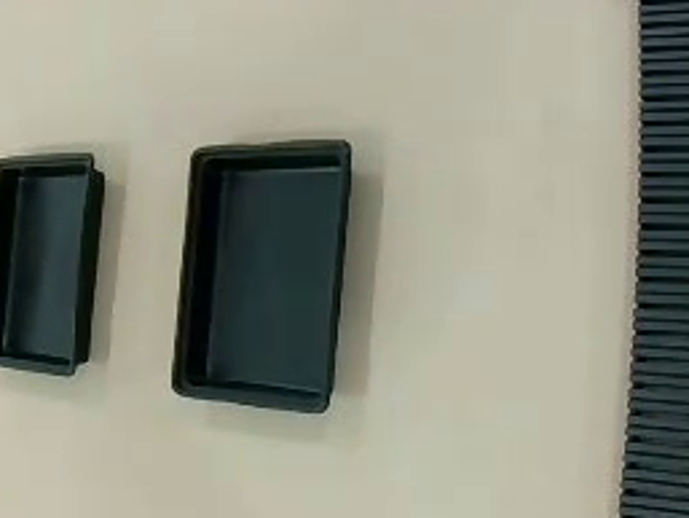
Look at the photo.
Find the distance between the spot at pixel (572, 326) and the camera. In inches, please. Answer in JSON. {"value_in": 23.7}
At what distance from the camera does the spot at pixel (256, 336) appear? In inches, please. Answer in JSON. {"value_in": 28.3}
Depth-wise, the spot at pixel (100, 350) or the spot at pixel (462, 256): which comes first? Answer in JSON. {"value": "spot at pixel (462, 256)"}
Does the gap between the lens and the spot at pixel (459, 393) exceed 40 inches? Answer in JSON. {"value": false}
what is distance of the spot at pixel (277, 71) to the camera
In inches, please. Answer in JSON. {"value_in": 28.9}
